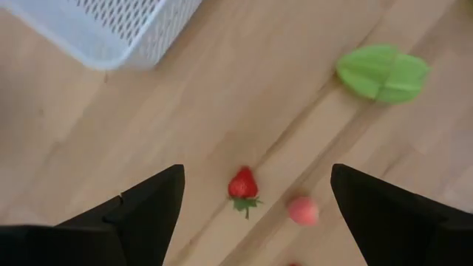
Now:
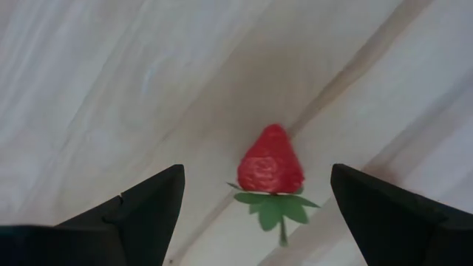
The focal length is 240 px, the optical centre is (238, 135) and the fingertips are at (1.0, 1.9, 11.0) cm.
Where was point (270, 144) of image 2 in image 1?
[243, 175]
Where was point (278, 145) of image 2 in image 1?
[246, 176]
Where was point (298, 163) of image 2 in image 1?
[256, 185]
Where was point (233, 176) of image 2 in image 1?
[225, 189]
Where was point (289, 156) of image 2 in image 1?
[251, 181]
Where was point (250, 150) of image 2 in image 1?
[233, 177]
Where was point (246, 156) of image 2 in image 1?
[232, 179]
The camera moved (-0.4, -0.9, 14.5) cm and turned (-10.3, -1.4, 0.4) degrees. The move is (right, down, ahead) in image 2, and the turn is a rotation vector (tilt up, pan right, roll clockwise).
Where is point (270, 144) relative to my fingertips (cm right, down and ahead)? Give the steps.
Match in image 1: (243, 175)
Lens distortion: small
Without the rotation = (243, 175) rotated by (10.3, 1.4, -0.4) degrees = (249, 131)
Disparity in x = 249 - 270 = -21 px
Pixels from centre = 249 - 238 = 11 px
Depth = (focal length · move right - pixels from centre · move ahead) / disparity = (240 · (-0.4) - 11 · 14.5) / (-21) = (-96 - 159.5) / (-21) = -255.5 / (-21) = 12.2 cm
Right of the camera = (x - centre x) · depth / focal length = (270 - 238) · 12.2 / 240 = 1.6 cm
Down from the camera = (y - centre y) · depth / focal length = (144 - 135) · 12.2 / 240 = 0.5 cm
Offset = (right, down, depth) - fingertips = (1.6, 0.5, 12.2) - (1.0, 1.9, 11.0) = (0.6, -1.4, 1.2) cm
Between the fingers? no
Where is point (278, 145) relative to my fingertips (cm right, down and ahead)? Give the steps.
Match in image 1: (246, 176)
Lens distortion: small, but there's too little parallax to triangulate reliably
Depth ≈ 11.6 cm
Right of the camera = (x - centre x) · depth / focal length = (278 - 238) · 11.6 / 240 = 1.9 cm
Down from the camera = (y - centre y) · depth / focal length = (145 - 135) · 11.6 / 240 = 0.5 cm
Offset = (right, down, depth) - fingertips = (1.9, 0.5, 11.6) - (1.0, 1.9, 11.0) = (0.9, -1.4, 0.6) cm
Between the fingers? maybe
